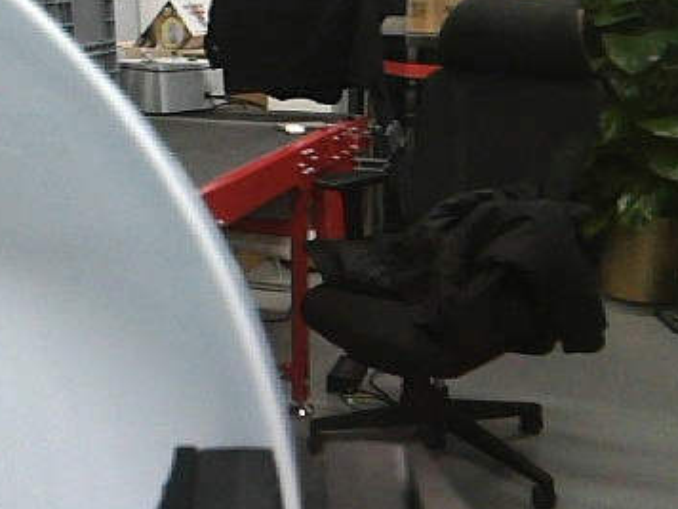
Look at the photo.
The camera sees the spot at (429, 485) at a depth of 10.9cm.
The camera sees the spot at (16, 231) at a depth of 14.7cm.
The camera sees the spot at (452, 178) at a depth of 226.3cm.
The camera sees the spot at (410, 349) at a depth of 195.7cm.
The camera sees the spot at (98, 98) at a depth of 12.9cm.
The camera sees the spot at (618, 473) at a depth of 239.6cm.
